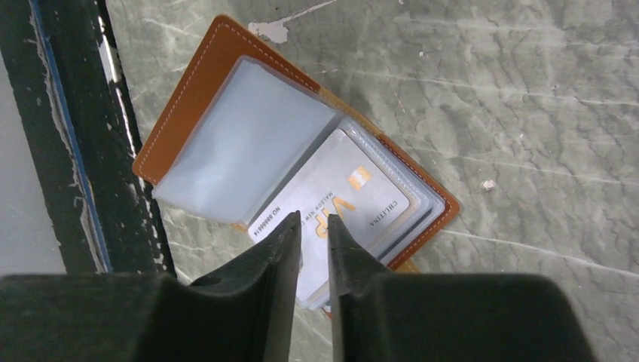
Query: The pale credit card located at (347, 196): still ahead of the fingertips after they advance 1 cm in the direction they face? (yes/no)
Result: Yes.
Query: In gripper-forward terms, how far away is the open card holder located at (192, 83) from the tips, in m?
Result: 0.057 m.
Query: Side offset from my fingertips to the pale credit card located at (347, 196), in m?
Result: Right 0.017 m.
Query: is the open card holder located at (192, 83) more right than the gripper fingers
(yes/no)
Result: No.
